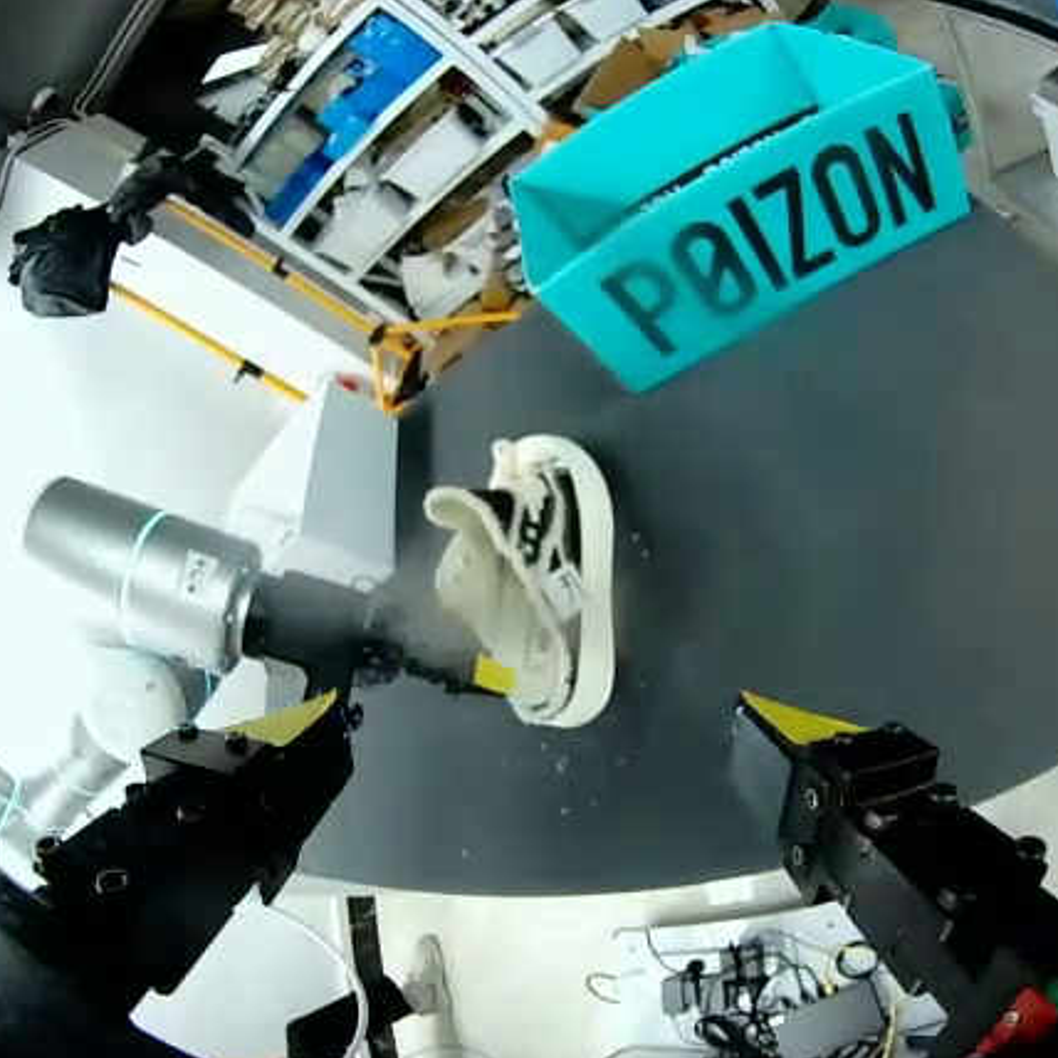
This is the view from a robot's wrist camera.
How wide should I open the fingers to get around the shoe located at (527, 564) (cm)? No need to be exact. Just the number.
=> 14
I want to know how far the white shoebox located at (312, 503) is from the shoe located at (527, 564). [cm] No need to be exact. Just the number.
=> 35
Could you estimate how far the white shoebox located at (312, 503) is from the camera (cm)? No need to be exact. Just the number.
=> 59
